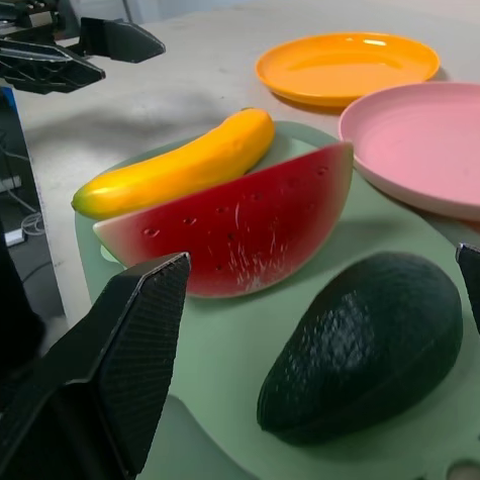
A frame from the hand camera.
Where is the centre-frame pink plate @ column 461, row 151 relative to the avocado in the image, left or right?
Answer:
right
In relation to the centre-frame pink plate @ column 461, row 151, is the watermelon wedge right or left in the image?
Answer:
left
The watermelon wedge is staying where it is; to get the centre-frame pink plate @ column 461, row 151 there, must it go farther from the camera or closer to it?
Answer:
closer
Is the avocado narrow enough to fit in the gripper, which opens to 91 millimeters?
Answer:
yes
